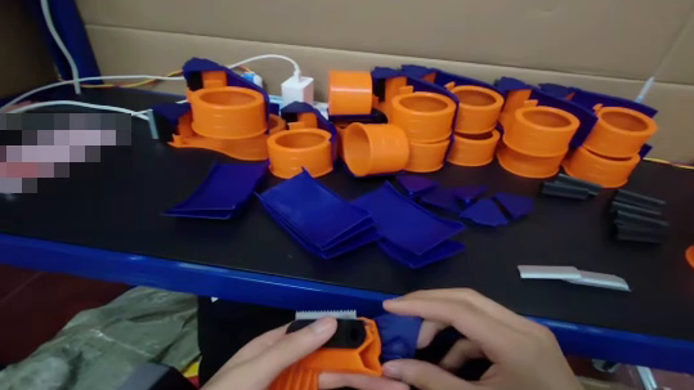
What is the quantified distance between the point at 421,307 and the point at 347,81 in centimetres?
32.0

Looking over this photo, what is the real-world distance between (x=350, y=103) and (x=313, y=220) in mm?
181

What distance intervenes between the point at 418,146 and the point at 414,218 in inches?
4.89

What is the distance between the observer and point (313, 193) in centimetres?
41.1

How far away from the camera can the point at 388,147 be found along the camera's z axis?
419mm

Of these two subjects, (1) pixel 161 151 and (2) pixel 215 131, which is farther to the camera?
(1) pixel 161 151

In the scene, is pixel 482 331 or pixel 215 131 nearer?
pixel 482 331

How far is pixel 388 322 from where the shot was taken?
0.290 m

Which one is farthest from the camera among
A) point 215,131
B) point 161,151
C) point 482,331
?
point 161,151

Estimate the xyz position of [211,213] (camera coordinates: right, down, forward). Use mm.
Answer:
(-119, 21, 379)

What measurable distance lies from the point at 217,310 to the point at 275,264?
17.6 cm

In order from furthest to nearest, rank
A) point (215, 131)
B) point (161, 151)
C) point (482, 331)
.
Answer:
point (161, 151), point (215, 131), point (482, 331)

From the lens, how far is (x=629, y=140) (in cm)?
46.9

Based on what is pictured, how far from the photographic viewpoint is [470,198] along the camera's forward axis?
427mm

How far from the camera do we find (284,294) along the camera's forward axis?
12.83 inches

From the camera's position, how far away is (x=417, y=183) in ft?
1.424

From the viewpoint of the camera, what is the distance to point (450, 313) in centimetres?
24.9

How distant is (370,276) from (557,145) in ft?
0.966

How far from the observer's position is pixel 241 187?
0.418m

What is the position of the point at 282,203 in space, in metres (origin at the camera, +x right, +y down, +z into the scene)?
(-0.062, 0.010, 0.407)

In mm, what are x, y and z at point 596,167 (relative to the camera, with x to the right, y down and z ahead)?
(312, -45, 489)

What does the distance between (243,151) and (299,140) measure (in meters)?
0.070
